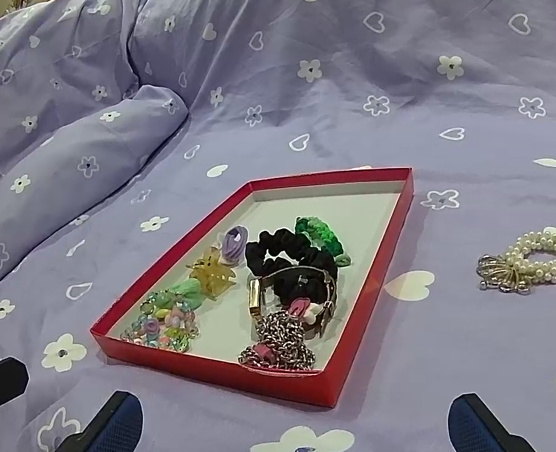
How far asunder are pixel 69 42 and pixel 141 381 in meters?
0.973

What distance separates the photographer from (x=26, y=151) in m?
0.698

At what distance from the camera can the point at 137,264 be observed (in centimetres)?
41.0

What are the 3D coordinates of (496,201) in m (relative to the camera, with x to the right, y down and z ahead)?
(0.211, -0.031, 0.317)

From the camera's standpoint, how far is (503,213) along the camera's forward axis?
0.977 feet

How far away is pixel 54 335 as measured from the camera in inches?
11.78

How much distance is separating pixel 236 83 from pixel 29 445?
2.308 ft

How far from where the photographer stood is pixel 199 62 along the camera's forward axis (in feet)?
2.512

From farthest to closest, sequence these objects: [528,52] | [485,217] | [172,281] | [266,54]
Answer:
[266,54] → [528,52] → [172,281] → [485,217]

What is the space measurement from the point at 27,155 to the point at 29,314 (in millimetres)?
450

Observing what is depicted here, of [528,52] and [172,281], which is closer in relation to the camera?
[172,281]

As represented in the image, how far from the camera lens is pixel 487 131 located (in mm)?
431

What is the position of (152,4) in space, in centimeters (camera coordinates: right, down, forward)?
(-33.0, -60.3, 82.1)

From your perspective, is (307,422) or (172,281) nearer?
(307,422)

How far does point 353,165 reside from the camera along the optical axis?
497mm

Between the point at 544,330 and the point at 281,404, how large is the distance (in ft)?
0.527

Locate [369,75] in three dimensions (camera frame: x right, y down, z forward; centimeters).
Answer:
(14.6, -25.4, 56.6)

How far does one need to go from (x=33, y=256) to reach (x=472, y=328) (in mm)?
637

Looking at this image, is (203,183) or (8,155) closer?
(203,183)

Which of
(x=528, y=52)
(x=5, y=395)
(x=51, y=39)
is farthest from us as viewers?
(x=51, y=39)

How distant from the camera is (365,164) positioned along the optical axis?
487 mm

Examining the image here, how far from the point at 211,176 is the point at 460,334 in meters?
0.484

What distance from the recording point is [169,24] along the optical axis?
0.770 metres
